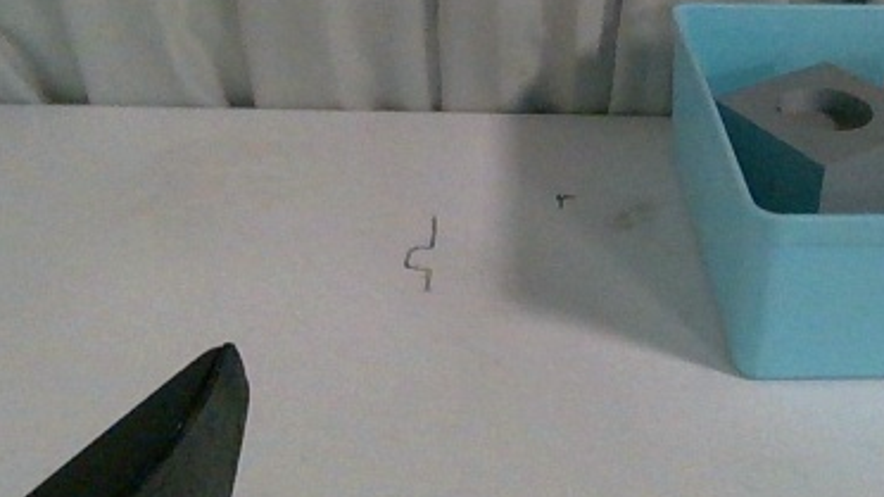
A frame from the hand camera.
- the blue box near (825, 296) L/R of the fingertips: right
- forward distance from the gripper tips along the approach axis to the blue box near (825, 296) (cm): 26.2
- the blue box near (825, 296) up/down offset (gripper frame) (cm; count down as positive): 20.0
